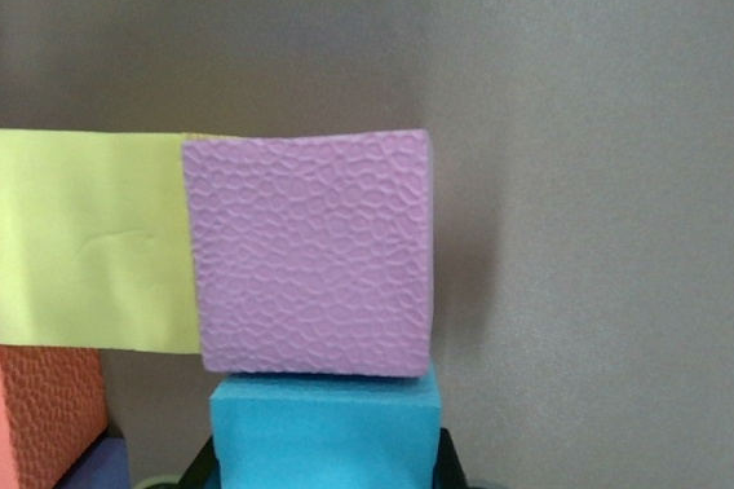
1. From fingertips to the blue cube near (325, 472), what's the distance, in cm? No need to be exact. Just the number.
3
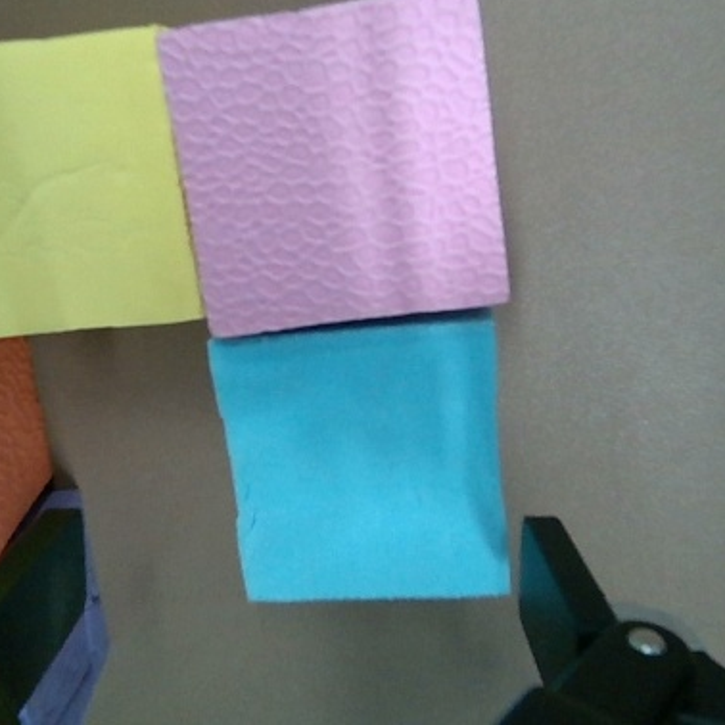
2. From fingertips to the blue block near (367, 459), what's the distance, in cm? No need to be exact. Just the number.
3
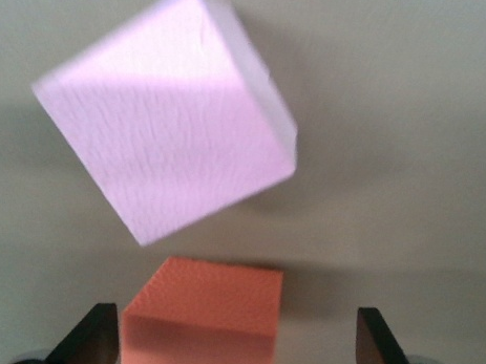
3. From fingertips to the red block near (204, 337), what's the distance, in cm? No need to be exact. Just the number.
2
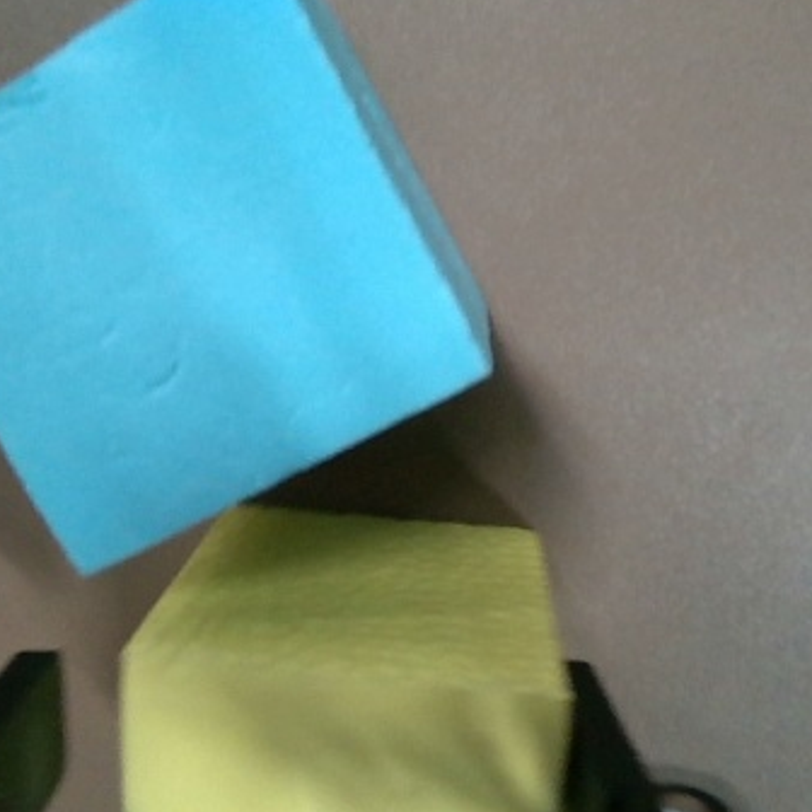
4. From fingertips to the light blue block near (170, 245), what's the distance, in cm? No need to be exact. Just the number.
9
